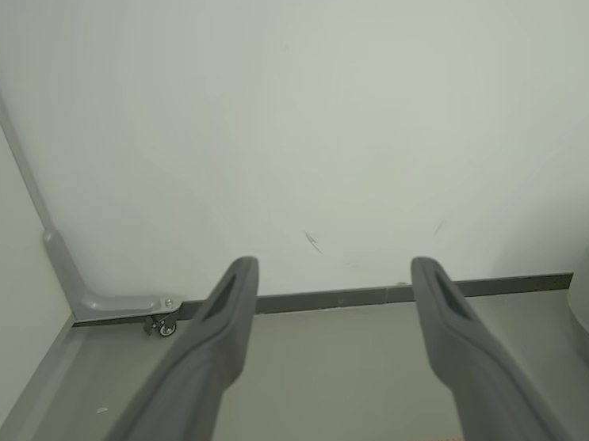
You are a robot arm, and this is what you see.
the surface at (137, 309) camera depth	83.3 cm
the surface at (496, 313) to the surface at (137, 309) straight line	79.7 cm
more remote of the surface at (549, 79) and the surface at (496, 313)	The surface at (496, 313)
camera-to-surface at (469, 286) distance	88.8 cm
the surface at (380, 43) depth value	65.7 cm
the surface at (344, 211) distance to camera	80.2 cm
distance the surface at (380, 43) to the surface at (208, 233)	49.1 cm
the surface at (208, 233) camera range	82.6 cm
